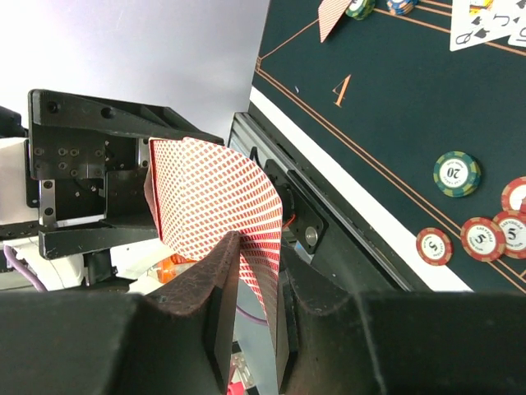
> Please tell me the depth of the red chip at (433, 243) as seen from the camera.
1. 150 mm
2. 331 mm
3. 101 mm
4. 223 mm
2. 331 mm
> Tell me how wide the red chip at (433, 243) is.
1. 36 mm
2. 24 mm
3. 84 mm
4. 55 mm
1. 36 mm
